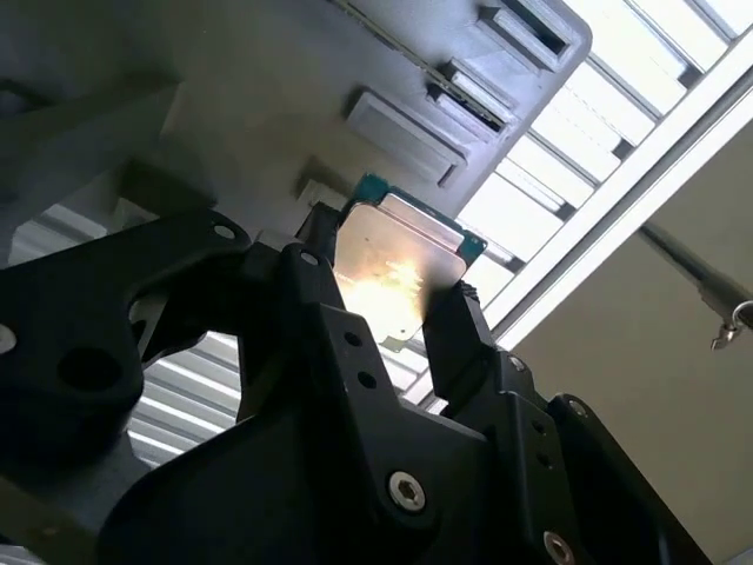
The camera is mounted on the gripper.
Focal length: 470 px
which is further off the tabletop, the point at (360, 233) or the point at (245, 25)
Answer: The point at (360, 233) is higher.
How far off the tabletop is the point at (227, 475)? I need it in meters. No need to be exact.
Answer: It's 0.18 metres up.
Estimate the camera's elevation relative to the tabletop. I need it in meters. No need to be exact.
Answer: The camera is at 0.22 metres.
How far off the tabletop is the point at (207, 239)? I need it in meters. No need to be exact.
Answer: Its height is 0.13 metres.
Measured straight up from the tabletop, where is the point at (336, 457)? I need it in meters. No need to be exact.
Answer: It's 0.18 metres up.
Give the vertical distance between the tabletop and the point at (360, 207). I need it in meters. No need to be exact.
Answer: Its height is 0.10 metres.
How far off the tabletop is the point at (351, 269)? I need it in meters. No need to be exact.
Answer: Its height is 0.10 metres.
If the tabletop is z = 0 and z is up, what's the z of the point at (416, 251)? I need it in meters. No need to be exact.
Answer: It's 0.10 metres up.
